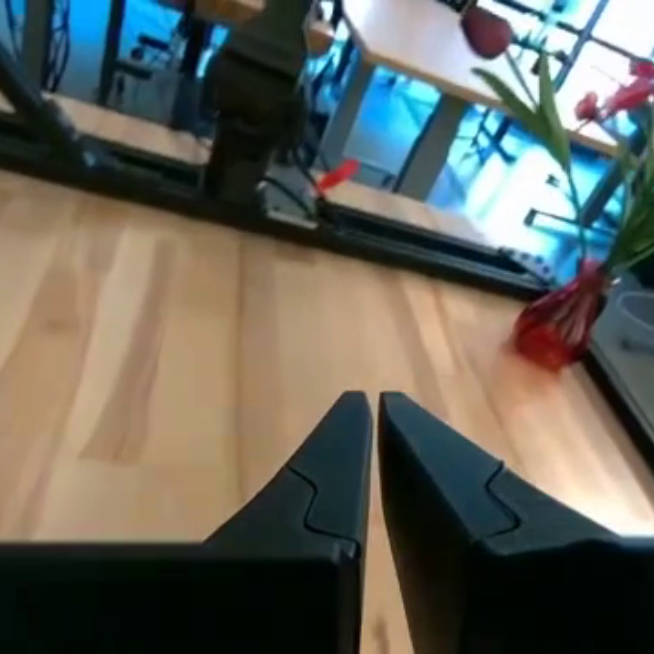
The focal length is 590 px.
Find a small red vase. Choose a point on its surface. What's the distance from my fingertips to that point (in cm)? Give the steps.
Where the fingertips would meet: at (385, 422), depth: about 10.9 cm
Small red vase: at (556, 318), depth: about 54.3 cm
Forward = object depth - fingertip depth = 54.3 - 10.9 = 43.4 cm
Right of the fingertips: about 20.0 cm
Down from the fingertips: about -2.1 cm
Straight-line distance = sqrt(forward^2 + right^2 + down^2) = sqrt(43.4^2 + 20.0^2 + (-2.1)^2) = 47.8 cm
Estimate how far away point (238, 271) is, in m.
0.500
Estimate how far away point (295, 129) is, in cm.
50.7
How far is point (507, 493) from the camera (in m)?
0.069
